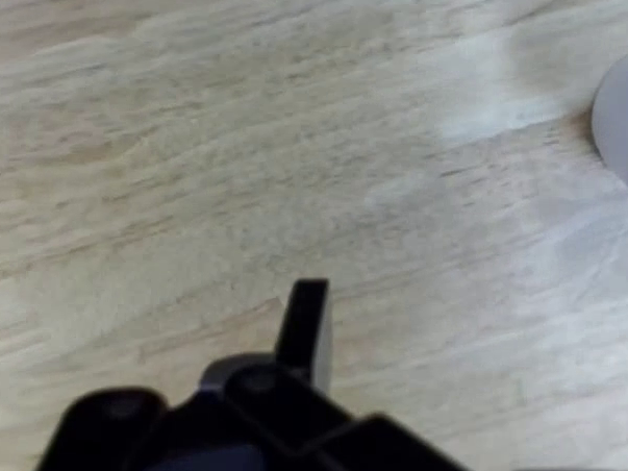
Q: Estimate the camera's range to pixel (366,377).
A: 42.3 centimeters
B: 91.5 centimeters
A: A
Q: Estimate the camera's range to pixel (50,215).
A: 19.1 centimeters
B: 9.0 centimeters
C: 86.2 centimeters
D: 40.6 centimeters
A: D
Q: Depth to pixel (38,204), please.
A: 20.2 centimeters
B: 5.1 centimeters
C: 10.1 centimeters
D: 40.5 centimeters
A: D
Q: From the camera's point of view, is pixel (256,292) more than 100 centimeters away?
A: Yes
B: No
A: B
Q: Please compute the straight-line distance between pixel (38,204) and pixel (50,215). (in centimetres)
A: 0.8 centimeters.
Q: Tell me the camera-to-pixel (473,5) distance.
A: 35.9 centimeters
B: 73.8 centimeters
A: A
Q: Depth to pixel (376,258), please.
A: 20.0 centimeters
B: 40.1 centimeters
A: B
